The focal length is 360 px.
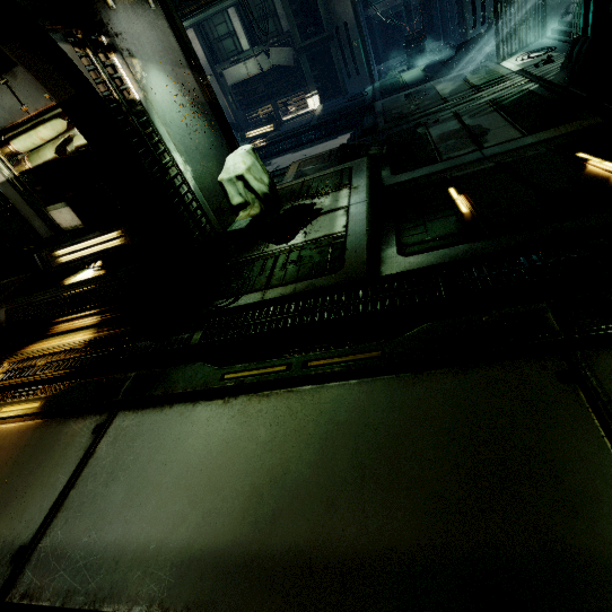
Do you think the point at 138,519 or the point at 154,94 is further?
the point at 154,94

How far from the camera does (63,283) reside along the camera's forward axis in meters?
5.30

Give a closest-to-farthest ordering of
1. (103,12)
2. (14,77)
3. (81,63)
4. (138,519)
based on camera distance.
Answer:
1. (138,519)
2. (81,63)
3. (103,12)
4. (14,77)

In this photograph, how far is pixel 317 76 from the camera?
14288 mm

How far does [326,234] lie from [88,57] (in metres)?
3.09

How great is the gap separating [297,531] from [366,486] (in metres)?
0.44

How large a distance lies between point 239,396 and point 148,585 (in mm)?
1223

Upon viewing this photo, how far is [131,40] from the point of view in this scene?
4.25m

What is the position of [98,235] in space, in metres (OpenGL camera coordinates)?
(-3.19, 1.09, -5.56)

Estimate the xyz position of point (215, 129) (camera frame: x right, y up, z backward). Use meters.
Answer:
(-1.49, 2.90, -5.81)

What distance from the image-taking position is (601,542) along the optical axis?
1534 mm

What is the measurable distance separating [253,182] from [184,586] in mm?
4443

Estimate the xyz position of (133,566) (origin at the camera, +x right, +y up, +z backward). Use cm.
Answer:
(-101, -153, -221)

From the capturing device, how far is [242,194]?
5133 mm

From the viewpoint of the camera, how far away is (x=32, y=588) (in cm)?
235

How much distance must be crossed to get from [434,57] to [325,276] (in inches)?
627

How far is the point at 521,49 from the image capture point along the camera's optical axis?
391 inches

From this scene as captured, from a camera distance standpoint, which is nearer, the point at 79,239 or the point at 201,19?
the point at 79,239

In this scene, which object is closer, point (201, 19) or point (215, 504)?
point (215, 504)

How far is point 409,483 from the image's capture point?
1.98m

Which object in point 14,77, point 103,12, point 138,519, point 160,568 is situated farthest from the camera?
point 14,77

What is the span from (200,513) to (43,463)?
1830 millimetres

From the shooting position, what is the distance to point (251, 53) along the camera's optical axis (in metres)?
14.2
